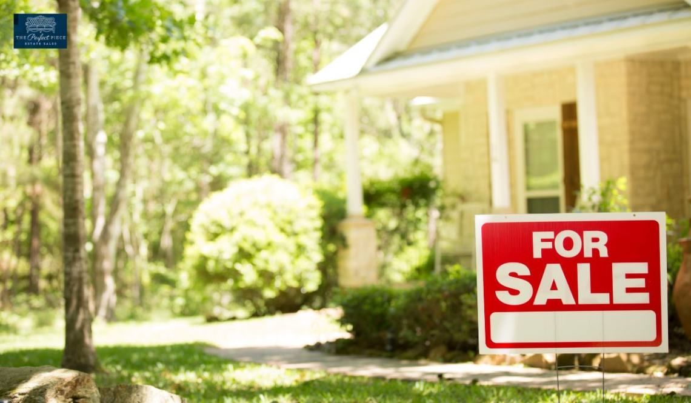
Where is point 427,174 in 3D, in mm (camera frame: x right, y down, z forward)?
(1549, -507, 16641)

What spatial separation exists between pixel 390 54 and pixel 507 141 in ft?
7.74

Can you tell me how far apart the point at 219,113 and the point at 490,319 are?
63.6ft

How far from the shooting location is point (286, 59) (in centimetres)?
2362

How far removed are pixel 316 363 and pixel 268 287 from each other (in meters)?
7.30

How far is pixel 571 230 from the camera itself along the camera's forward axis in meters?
5.23

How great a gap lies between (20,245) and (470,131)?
57.9 ft

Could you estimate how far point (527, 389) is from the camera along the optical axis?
6973 millimetres

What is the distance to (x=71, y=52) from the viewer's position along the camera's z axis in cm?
834

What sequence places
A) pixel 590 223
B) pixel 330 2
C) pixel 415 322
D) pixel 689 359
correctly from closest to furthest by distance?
pixel 590 223, pixel 689 359, pixel 415 322, pixel 330 2

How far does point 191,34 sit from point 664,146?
23.0 feet

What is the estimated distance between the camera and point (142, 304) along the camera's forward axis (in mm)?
30453

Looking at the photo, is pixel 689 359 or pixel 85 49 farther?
pixel 85 49

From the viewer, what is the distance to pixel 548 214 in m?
5.29

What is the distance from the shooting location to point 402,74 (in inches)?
526

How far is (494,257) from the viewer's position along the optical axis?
524 centimetres

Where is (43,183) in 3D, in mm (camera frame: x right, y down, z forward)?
(-8086, -470, 23438)

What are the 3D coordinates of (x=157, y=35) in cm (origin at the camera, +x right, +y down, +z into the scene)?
(-218, -193, 1016)

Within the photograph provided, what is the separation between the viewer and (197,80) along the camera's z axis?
834 inches

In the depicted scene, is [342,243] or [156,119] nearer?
[342,243]

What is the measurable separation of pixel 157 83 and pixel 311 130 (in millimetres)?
12357

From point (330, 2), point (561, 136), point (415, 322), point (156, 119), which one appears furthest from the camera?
point (330, 2)

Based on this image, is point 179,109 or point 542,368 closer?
point 542,368
